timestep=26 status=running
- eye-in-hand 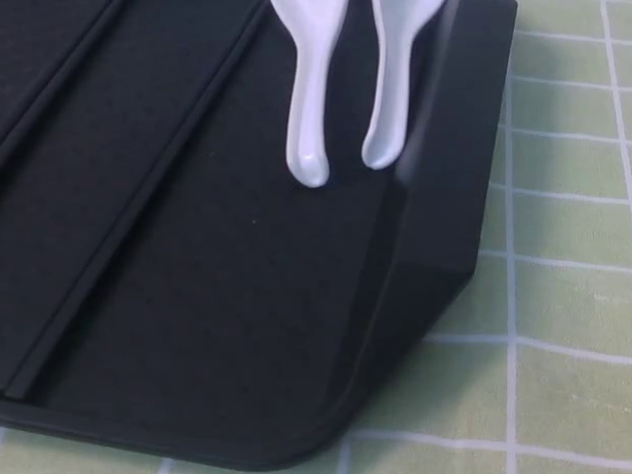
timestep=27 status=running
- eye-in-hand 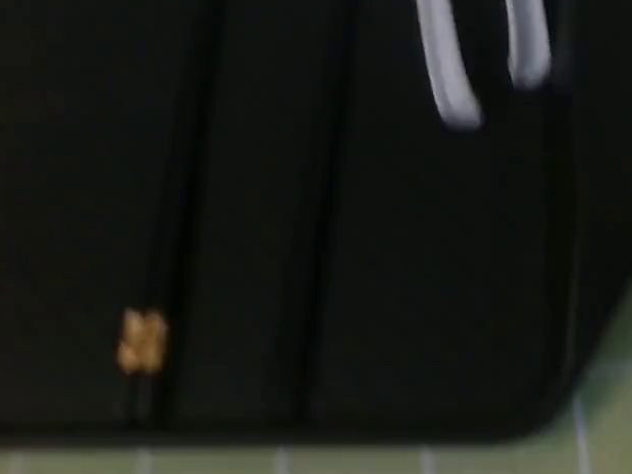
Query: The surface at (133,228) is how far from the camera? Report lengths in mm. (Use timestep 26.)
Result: 327
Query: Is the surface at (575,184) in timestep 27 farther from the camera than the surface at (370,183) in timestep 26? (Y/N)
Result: N
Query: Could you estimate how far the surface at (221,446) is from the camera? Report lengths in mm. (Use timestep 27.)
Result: 309
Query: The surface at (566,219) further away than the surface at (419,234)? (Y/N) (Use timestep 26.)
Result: Y
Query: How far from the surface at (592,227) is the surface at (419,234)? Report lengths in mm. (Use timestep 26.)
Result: 80
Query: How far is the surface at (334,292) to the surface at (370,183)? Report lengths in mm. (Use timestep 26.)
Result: 57
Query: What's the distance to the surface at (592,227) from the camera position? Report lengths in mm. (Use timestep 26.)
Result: 329
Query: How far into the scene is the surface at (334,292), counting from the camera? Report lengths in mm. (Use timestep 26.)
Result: 304
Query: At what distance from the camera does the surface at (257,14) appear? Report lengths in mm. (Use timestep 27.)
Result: 373
